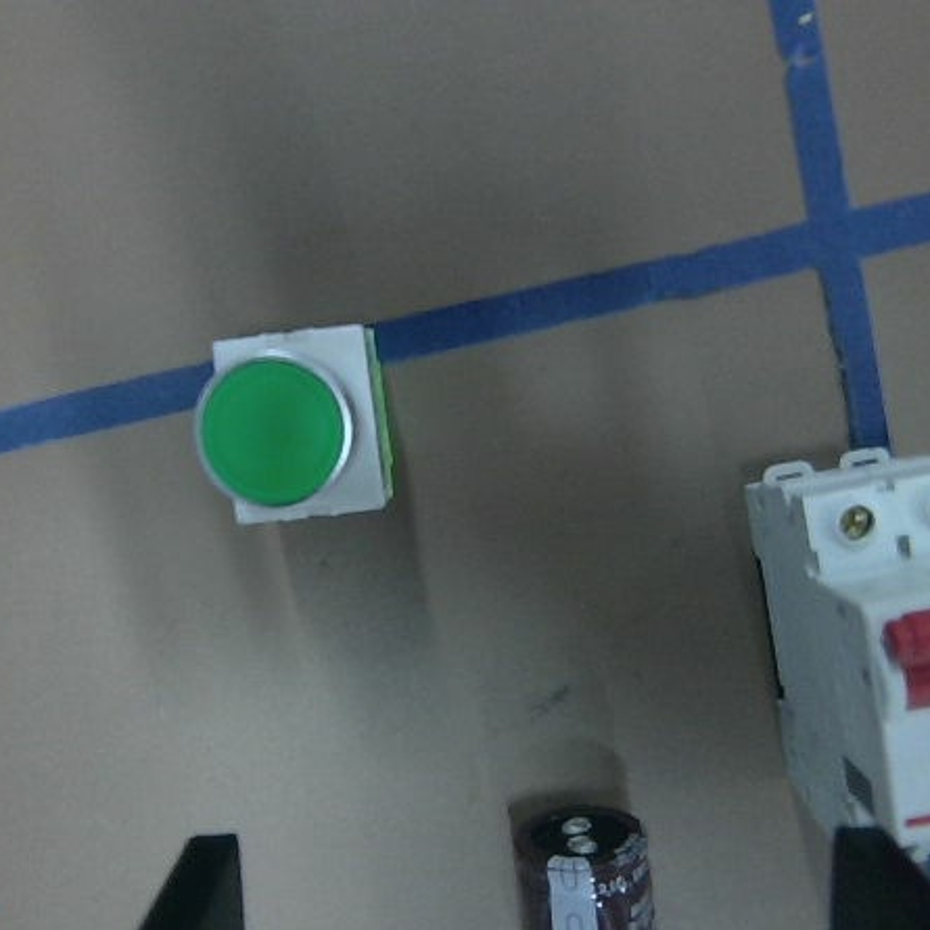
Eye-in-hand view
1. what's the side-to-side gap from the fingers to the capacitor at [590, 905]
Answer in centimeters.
Right 1.8 cm
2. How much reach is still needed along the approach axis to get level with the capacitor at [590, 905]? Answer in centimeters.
4.9 cm
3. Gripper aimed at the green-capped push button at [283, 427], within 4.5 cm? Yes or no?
No
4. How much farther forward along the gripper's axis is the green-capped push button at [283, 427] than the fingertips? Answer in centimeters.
1.3 cm
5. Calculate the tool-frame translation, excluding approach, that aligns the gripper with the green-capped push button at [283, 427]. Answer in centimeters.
Left 4.2 cm and up 7.0 cm
